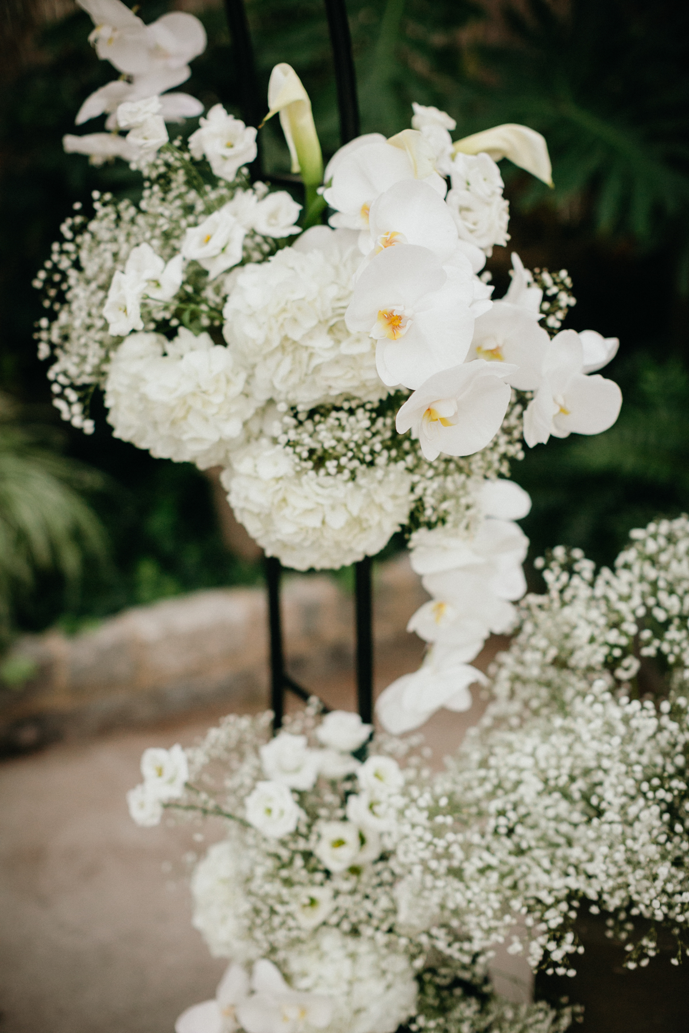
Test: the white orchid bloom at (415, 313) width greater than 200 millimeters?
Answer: no
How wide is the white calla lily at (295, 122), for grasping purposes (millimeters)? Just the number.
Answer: 40
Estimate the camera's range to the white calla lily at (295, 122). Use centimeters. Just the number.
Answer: 80
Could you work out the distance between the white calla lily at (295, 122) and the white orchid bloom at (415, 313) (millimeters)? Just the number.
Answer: 240
